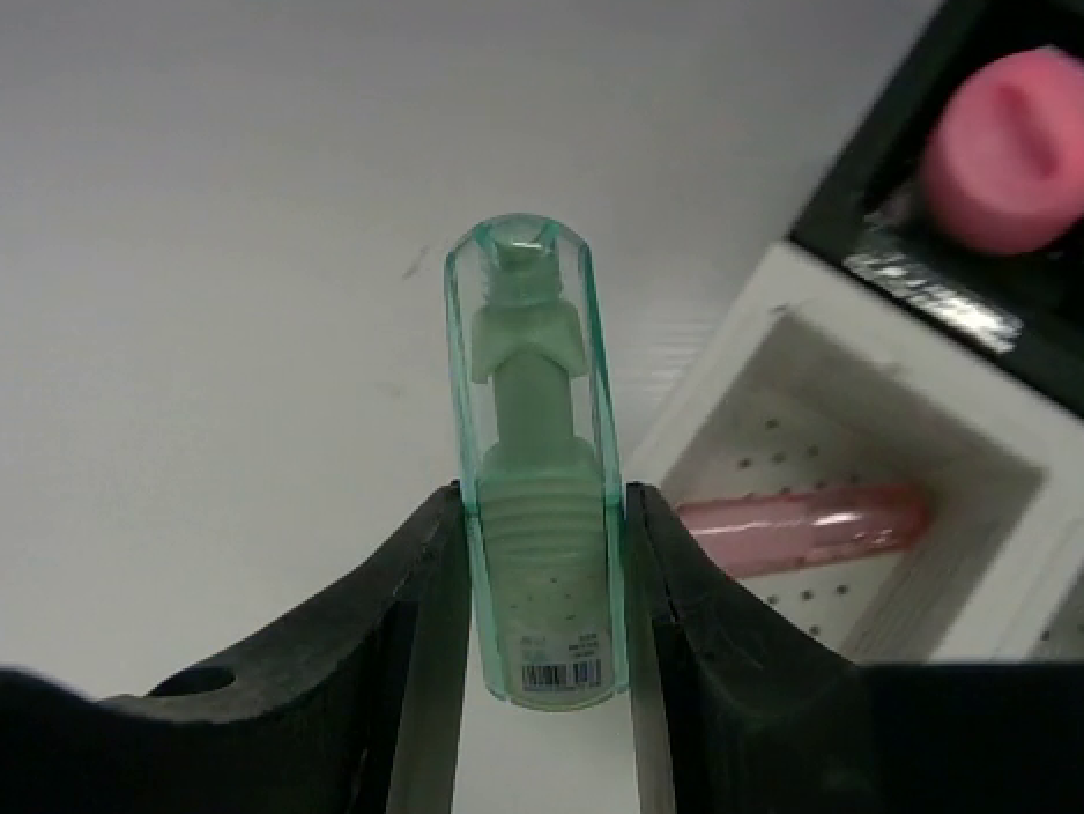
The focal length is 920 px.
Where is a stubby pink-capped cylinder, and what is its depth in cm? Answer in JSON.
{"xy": [1031, 139], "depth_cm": 20.6}
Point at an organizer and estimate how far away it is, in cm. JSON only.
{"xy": [1018, 387], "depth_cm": 21.9}
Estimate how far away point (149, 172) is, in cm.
40.2
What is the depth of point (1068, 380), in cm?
21.8
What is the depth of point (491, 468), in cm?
13.2
